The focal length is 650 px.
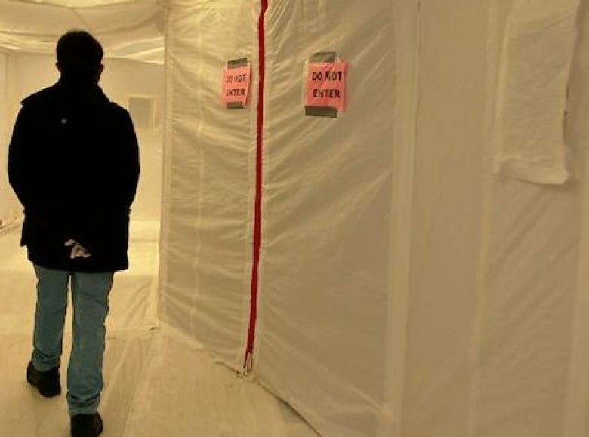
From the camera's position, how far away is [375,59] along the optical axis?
73.8 inches

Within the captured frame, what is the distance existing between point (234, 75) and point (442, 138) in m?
1.32

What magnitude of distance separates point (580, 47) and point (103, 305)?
164cm

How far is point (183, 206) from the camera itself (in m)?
3.18

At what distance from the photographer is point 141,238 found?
237 inches

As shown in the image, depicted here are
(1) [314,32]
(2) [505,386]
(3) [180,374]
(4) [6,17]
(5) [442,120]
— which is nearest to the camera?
(2) [505,386]

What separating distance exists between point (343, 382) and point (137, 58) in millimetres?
5023

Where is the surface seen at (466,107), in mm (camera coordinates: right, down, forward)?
(403, -260, 1517)

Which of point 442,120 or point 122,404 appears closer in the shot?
point 442,120

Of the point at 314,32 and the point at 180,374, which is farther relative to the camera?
the point at 180,374

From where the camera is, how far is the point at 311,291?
225cm

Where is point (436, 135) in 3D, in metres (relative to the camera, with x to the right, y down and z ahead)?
(0.36, -0.21, 1.65)

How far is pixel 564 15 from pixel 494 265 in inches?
21.0

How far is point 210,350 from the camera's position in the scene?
9.62ft

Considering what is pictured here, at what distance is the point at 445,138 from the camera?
5.27 feet

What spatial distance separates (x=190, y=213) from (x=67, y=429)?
4.00 feet

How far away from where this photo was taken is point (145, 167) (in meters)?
7.06

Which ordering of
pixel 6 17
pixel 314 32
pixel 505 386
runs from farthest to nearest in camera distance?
pixel 6 17 > pixel 314 32 > pixel 505 386

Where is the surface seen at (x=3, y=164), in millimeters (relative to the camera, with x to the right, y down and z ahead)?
(-2905, -543, 6457)

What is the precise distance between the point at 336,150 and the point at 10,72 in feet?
18.4

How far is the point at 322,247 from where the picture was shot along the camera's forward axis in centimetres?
218

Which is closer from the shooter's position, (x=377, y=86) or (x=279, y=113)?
(x=377, y=86)

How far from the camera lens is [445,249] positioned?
1.61 metres
